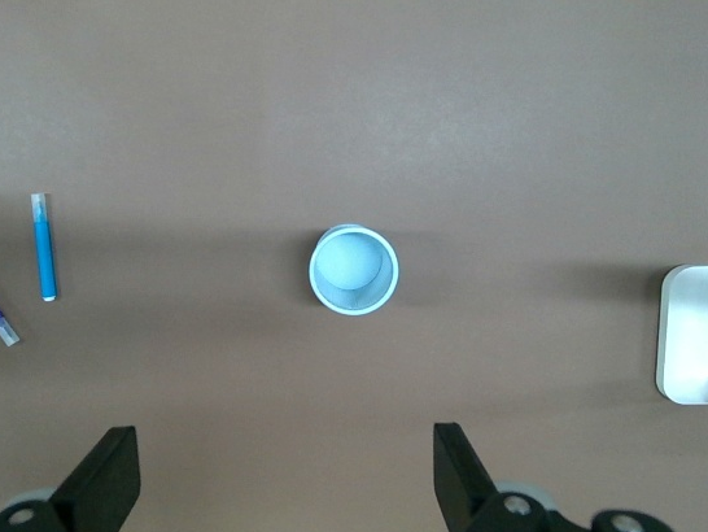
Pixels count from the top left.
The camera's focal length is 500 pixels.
the blue cup at column 354, row 269 left-right offset: right by 5.7 cm
the blue cup at column 354, row 269 depth value: 59.7 cm
